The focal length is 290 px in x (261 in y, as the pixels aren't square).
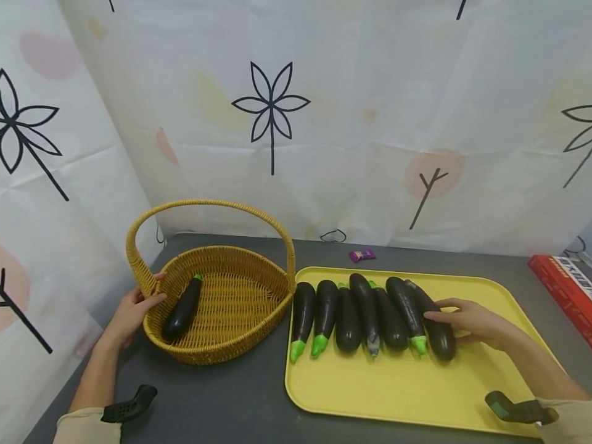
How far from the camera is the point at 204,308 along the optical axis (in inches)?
21.82

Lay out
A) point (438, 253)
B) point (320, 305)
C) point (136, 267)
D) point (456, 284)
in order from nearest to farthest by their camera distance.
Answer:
1. point (136, 267)
2. point (320, 305)
3. point (456, 284)
4. point (438, 253)

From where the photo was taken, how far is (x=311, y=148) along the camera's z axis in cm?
56.5

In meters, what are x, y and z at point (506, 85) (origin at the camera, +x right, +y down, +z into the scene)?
(0.340, -0.247, 0.489)

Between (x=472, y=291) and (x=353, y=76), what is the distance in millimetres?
500

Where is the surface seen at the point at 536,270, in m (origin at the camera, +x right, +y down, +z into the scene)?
(0.526, 0.117, 0.667)

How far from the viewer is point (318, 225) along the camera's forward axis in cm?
71.2

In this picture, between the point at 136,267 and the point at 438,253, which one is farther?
the point at 438,253

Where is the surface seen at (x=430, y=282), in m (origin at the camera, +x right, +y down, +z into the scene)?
(0.272, 0.136, 0.605)

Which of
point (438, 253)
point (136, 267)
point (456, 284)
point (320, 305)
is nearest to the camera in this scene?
point (136, 267)

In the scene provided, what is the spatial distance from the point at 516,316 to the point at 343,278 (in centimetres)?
31.7

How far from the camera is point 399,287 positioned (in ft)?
1.917

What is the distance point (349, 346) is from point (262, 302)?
0.185 metres

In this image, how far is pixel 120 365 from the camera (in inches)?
18.22

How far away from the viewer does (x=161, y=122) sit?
20.94 inches

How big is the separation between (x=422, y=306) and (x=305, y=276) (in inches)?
8.96

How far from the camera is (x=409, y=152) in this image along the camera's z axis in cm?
55.8

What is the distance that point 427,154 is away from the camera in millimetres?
555

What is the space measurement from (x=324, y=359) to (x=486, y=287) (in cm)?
36.6

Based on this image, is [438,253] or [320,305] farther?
[438,253]

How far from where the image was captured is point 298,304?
0.540 m

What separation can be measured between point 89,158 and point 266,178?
0.327m
